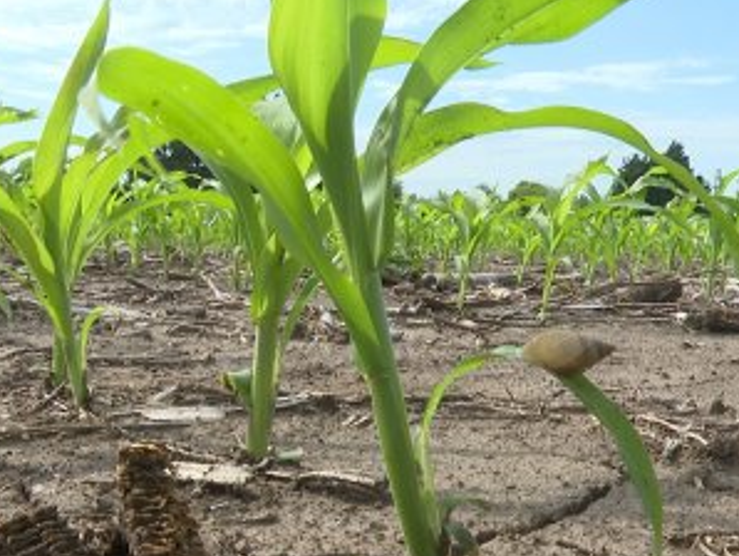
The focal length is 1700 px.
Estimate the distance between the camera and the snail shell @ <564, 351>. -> Maybe 36.3 centimetres.
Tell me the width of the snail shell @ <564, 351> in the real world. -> Roughly 0.9 centimetres.
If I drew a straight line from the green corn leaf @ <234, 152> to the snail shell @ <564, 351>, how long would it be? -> They're about 9.2 centimetres apart.
